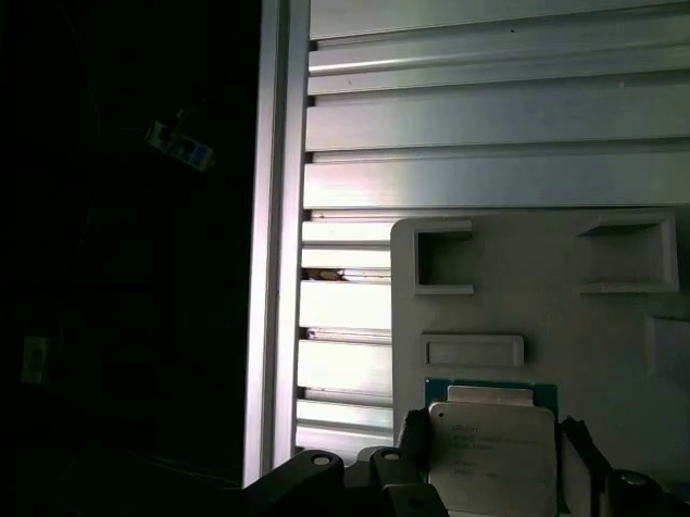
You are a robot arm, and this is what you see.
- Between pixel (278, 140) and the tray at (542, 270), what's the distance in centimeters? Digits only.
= 18.3
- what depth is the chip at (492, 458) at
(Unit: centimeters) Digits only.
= 13.6
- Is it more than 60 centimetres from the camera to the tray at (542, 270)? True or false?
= false
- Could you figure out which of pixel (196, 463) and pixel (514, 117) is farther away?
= pixel (196, 463)
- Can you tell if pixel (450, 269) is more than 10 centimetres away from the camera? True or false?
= true
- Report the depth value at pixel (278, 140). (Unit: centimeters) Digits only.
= 28.8
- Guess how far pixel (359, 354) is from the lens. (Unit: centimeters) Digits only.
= 27.3
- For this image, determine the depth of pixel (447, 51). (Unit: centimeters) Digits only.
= 27.2
